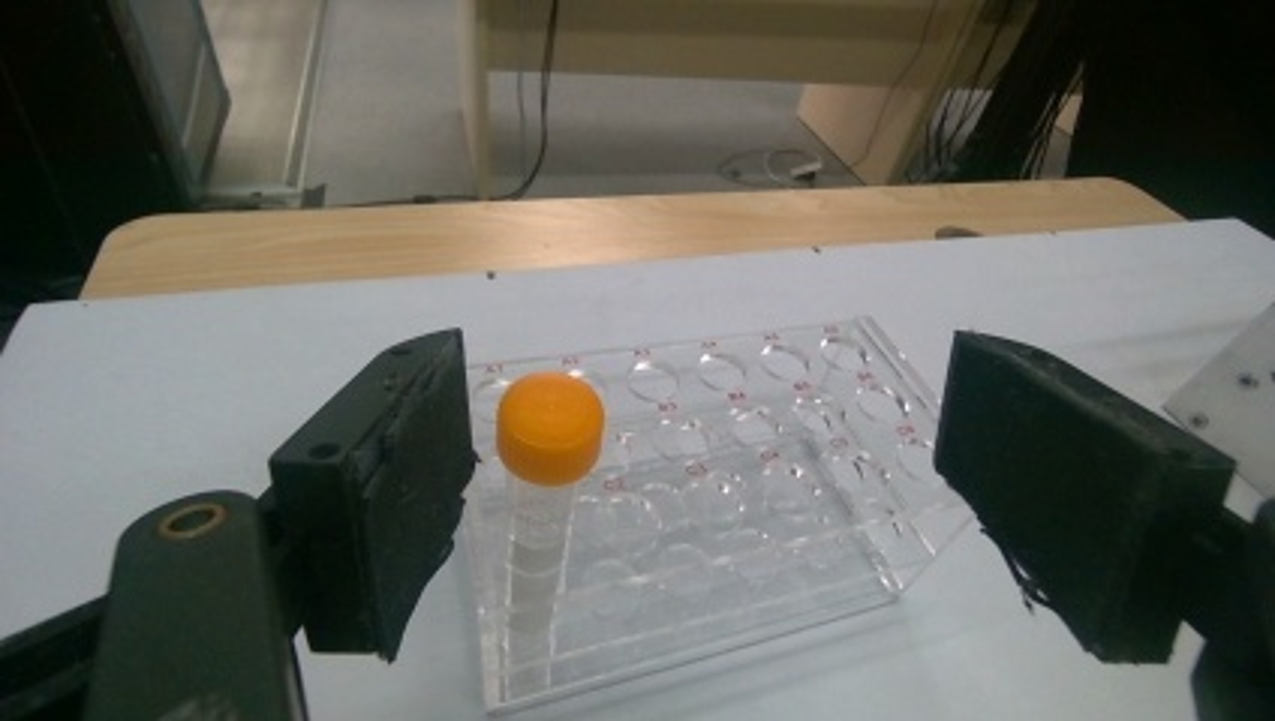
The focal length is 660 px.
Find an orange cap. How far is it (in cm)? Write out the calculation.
Position in the image: (551, 404)
Opposite edges: (550, 374), (550, 485)
Size in the image = 485 - 374 = 111 px
Physical size ≈ 2.2 cm
Depth = focal length * physical size / size in the image = 660 * 2.2 / 111 = 13.1 cm
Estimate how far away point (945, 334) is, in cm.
36.2
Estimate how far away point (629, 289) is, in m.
0.351
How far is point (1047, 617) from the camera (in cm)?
24.4
